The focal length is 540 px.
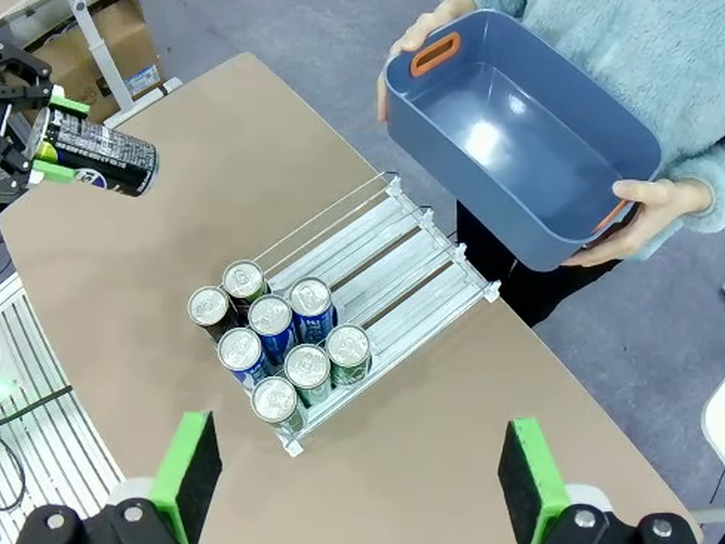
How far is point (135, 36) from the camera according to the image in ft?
5.812

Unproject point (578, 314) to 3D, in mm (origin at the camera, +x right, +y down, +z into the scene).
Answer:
(750, 147, 1741)

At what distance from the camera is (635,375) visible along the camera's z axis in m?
1.662

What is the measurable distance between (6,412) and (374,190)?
794mm

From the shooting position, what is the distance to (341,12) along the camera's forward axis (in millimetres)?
2263

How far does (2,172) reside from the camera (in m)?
0.358

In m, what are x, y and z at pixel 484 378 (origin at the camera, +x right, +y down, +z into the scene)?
(0.172, 0.151, 0.731)

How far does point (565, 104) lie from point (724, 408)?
0.560m

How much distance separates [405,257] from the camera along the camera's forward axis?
801mm

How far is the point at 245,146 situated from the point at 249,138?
17 millimetres

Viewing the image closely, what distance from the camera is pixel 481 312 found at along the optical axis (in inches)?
30.35

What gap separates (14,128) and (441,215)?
1.602 metres

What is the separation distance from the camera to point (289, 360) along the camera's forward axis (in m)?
0.595

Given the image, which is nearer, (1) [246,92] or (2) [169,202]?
(2) [169,202]

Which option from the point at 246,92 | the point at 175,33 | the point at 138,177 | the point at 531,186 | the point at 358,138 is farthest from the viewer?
the point at 175,33

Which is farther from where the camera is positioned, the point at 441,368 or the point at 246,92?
the point at 246,92

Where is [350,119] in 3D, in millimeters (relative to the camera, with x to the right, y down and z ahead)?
(-45, -595, 2020)

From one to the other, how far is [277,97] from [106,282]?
0.450 metres

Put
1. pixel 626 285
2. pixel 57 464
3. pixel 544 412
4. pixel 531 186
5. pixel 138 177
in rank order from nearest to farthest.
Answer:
1. pixel 138 177
2. pixel 531 186
3. pixel 544 412
4. pixel 57 464
5. pixel 626 285

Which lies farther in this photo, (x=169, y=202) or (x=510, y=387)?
(x=169, y=202)

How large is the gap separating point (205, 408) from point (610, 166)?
627 millimetres

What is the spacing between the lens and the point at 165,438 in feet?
2.265

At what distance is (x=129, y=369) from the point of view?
0.729 metres
